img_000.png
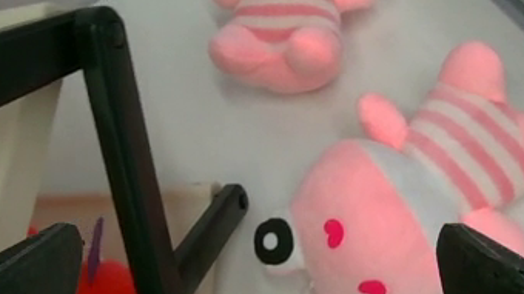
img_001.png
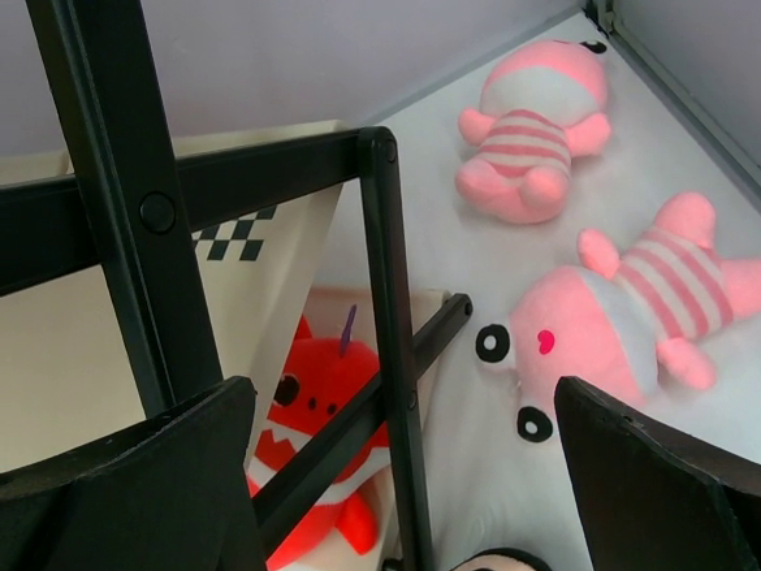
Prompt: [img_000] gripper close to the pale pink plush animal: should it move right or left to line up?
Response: right

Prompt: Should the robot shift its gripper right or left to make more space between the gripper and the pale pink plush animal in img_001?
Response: left

